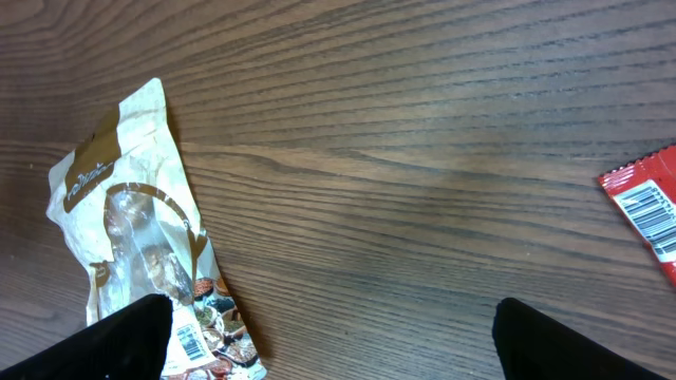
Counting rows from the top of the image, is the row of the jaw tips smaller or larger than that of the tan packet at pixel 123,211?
The row number is larger for the jaw tips.
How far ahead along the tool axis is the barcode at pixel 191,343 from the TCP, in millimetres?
Around 88 millimetres to go.
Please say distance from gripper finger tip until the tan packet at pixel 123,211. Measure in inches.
Looks like 8.2 inches.
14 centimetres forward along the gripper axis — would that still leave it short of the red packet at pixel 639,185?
Nope
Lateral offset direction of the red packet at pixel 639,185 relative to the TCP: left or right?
Confirmed: right.
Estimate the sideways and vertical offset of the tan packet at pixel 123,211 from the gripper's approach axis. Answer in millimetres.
Aligning the claw with the tan packet at pixel 123,211 in the gripper's own frame takes 150 millimetres left and 43 millimetres down.
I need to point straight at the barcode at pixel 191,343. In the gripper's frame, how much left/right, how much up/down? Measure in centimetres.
To center the barcode at pixel 191,343 on the tool axis, the gripper moves 9.4 centimetres left and 11.3 centimetres down.
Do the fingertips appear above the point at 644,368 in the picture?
Yep.
